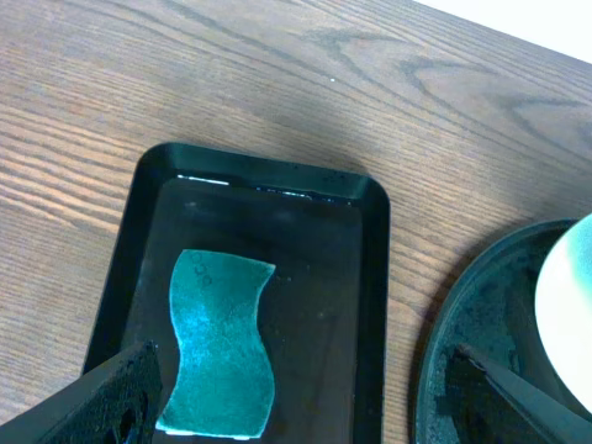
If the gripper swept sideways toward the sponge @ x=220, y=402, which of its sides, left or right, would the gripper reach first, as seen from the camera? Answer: Right.
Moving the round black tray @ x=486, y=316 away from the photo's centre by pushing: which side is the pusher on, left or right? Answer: Left.
